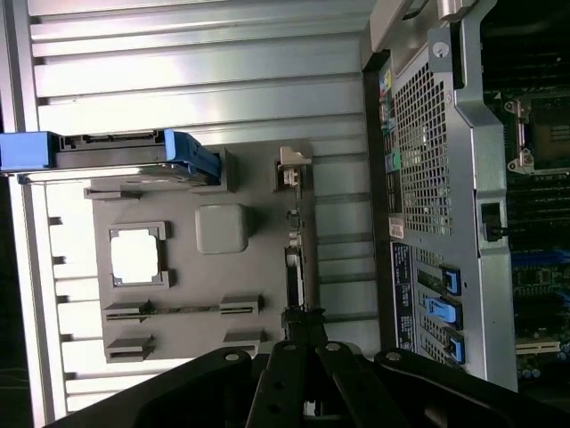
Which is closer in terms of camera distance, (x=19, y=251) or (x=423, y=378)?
(x=423, y=378)

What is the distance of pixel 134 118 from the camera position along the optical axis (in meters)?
0.350

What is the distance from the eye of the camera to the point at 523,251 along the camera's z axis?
33.0 cm

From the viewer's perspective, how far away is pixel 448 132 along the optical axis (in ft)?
0.661

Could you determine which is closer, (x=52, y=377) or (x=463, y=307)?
(x=463, y=307)

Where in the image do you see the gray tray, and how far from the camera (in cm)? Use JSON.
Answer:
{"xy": [179, 268], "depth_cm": 34.8}

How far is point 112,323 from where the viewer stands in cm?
32.7

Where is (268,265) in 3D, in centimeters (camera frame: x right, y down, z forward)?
(-1.5, 4.6, 34.8)

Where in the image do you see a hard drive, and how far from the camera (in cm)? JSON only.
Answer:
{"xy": [117, 152], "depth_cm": 19.3}

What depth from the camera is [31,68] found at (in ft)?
1.147

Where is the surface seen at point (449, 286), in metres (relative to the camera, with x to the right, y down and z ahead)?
(0.099, 0.041, 0.209)

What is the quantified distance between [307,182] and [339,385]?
269 millimetres

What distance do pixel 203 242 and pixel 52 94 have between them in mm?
274

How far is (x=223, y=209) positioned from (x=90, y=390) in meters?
0.294

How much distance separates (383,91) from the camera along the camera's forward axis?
1.041ft

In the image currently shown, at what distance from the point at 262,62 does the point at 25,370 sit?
398 millimetres

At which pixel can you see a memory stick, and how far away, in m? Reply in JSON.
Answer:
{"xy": [183, 308], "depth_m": 0.344}

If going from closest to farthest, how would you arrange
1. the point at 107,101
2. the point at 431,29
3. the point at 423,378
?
the point at 423,378 < the point at 431,29 < the point at 107,101

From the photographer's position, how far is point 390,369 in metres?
0.097

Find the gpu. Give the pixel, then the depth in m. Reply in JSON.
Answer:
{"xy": [294, 259], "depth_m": 0.274}

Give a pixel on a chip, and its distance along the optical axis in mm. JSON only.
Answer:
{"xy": [136, 255], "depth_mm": 333}

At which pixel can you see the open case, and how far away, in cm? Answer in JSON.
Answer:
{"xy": [427, 144], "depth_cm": 23.2}

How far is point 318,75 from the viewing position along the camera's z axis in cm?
34.4
